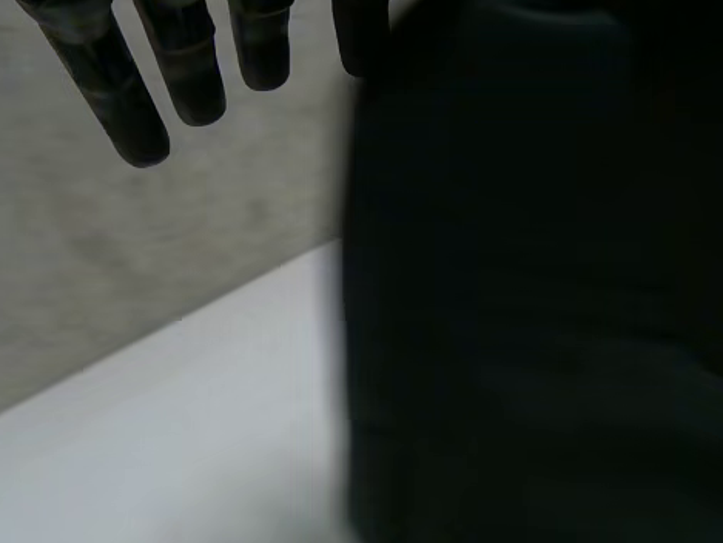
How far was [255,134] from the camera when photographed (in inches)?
28.33

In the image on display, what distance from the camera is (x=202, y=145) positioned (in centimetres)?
68.4

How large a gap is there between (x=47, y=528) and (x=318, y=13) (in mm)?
642

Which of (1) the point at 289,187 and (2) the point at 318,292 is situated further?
(1) the point at 289,187

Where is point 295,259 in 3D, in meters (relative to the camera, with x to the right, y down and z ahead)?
(-0.080, -0.014, 0.744)

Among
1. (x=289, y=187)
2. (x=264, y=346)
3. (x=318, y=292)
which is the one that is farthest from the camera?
(x=289, y=187)

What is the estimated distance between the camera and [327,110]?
77.5 centimetres

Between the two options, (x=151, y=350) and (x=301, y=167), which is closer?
(x=151, y=350)

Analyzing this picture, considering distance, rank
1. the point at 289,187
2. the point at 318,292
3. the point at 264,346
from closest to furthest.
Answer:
the point at 264,346 → the point at 318,292 → the point at 289,187

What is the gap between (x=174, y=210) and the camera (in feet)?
2.195

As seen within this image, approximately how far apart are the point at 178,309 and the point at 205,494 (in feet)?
1.303

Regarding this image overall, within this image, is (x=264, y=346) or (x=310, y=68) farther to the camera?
(x=310, y=68)

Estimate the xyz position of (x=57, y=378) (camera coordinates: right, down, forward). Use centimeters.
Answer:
(-30.3, 10.7, 60.7)

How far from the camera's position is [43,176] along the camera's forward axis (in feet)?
1.955

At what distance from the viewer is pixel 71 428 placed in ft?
1.511

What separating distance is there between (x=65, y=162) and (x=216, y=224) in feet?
0.537

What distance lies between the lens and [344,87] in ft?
2.583

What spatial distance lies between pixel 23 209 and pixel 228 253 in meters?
0.210

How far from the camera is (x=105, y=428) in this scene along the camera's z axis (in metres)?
0.433

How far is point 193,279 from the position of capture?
2.240ft

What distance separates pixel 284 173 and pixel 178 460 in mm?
457

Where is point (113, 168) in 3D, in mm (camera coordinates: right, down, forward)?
(-254, -105, 632)

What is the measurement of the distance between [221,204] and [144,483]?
41.5 centimetres
